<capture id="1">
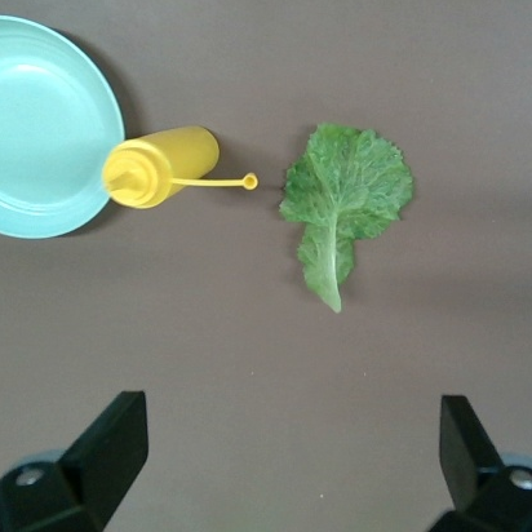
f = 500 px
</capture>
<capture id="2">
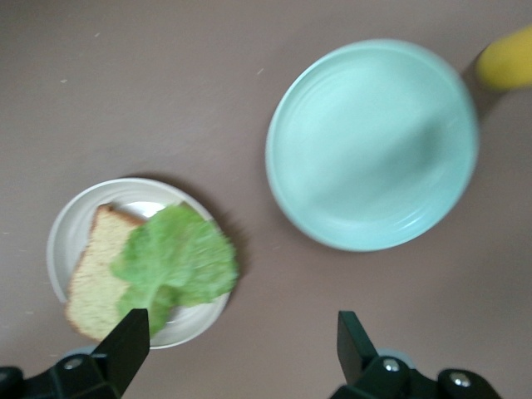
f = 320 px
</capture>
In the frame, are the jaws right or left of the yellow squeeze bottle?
Left

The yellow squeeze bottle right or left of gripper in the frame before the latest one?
Left

